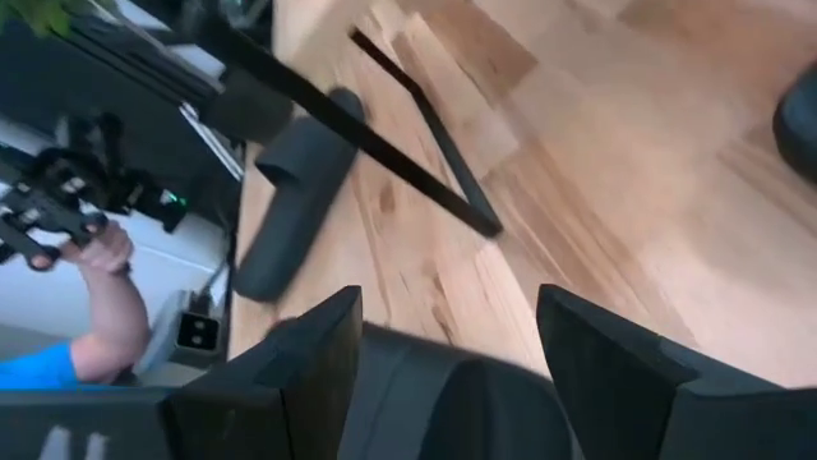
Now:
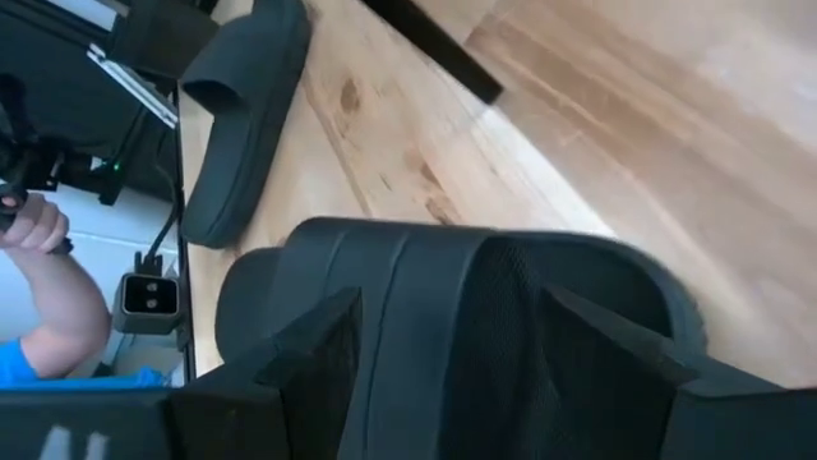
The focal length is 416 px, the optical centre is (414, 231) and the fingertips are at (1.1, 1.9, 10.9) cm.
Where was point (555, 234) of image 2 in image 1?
[520, 368]
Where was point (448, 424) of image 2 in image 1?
out of view
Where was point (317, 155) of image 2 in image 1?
[354, 240]
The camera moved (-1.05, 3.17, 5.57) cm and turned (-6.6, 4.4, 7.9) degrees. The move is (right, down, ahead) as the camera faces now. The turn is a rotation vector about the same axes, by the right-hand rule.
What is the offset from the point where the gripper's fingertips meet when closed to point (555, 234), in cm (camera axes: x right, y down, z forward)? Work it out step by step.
Match in image 1: (520, 368)
Lens distortion: small
With the camera's turn undone = (520, 368) rotated by (6.6, -4.4, -7.9) degrees = (498, 302)
Parallax in y = 302 - 234 = 68 px
Pixels from centre = 302 - 231 = 71 px
Depth = (focal length * move down - pixels from centre * move ahead) / parallax = (416 * 3.17 - 71 * 5.57) / 68 = (1318.72 - 395.47) / 68 = 923.25 / 68 = 13.6 cm
Right of the camera = (x - centre x) * depth / focal length = (555 - 414) * 13.6 / 416 = 4.6 cm
Down from the camera = (y - centre y) * depth / focal length = (234 - 231) * 13.6 / 416 = 0.1 cm
From the fingertips = (right, down, depth) - fingertips = (4.6, 0.1, 13.6) - (1.1, 1.9, 10.9) = (3.5, -1.8, 2.7) cm
Would closing now pinch that exact spot? no
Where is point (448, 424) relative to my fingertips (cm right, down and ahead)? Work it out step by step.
Match in image 1: out of view, so can't triangulate
Estimated depth ≈ 11.9 cm
Right of the camera = (x - centre x) * depth / focal length = (448 - 414) * 11.9 / 416 = 1.0 cm
Down from the camera = (y - centre y) * depth / focal length = (424 - 231) * 11.9 / 416 = 5.5 cm
From the fingertips = (right, down, depth) - fingertips = (1.0, 5.5, 11.9) - (1.1, 1.9, 10.9) = (-0.1, 3.6, 1.0) cm
Would closing now pinch that exact spot? no
